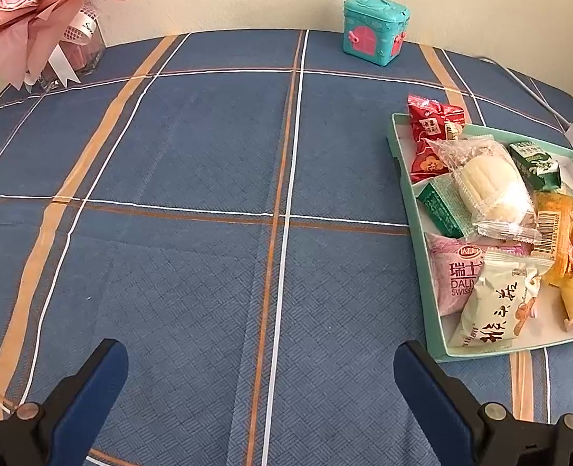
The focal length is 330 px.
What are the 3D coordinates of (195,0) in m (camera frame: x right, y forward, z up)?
(-0.140, 0.423, 0.391)

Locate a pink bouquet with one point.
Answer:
[34, 0]

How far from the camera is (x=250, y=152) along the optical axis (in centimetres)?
30.6

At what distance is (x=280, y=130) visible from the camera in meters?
0.322

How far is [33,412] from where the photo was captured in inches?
2.10

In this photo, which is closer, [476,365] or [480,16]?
[476,365]

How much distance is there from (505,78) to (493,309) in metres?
0.470

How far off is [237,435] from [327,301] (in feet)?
0.369

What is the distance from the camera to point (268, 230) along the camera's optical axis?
26.0cm

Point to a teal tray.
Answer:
[429, 306]

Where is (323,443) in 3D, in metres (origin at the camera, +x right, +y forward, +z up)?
(0.026, 0.175, -0.133)

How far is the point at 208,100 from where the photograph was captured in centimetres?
35.4

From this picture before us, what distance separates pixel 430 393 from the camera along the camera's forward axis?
0.262 ft

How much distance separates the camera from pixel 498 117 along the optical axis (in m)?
0.349

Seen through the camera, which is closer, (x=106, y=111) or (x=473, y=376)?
(x=473, y=376)

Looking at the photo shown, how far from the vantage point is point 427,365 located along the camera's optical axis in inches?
3.44

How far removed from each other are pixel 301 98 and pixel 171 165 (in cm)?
16.5

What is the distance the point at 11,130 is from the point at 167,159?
1.110 ft

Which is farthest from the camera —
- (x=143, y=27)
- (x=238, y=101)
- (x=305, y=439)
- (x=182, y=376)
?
(x=143, y=27)
